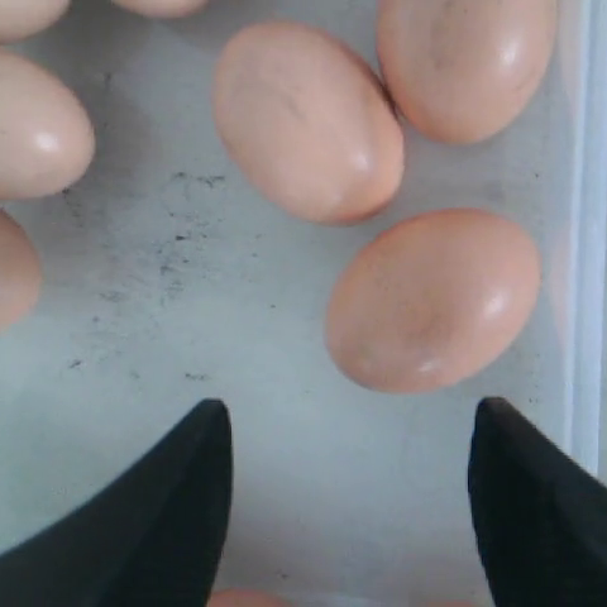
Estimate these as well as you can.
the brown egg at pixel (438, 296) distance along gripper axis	27 mm.
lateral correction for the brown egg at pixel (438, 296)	20 mm to the right.
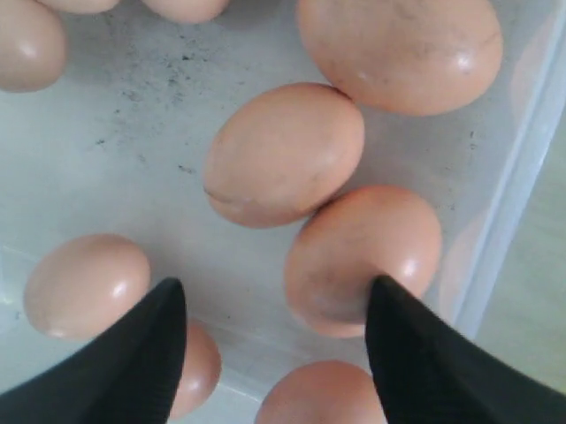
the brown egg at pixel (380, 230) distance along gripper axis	10 mm.
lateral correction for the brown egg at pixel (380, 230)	29 mm to the right.
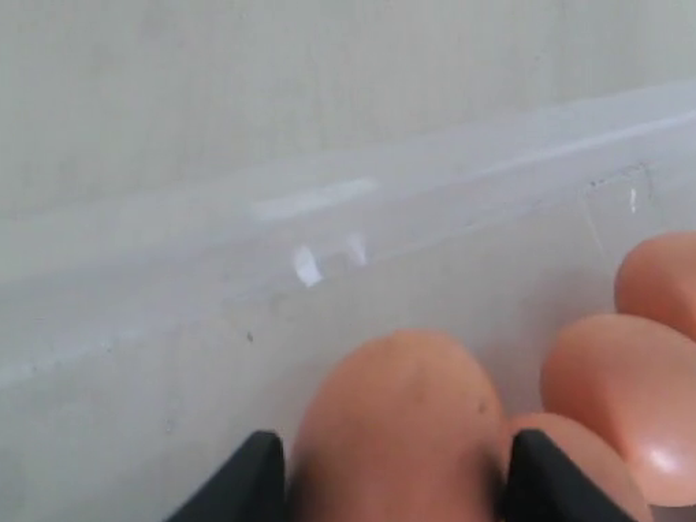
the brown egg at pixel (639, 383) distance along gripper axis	38 mm.
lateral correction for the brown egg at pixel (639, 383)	55 mm to the right.
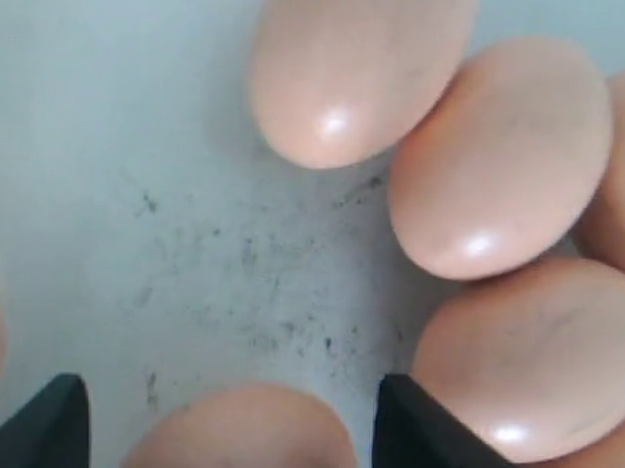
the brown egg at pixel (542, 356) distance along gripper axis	18 mm.
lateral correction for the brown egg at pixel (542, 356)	62 mm to the right.
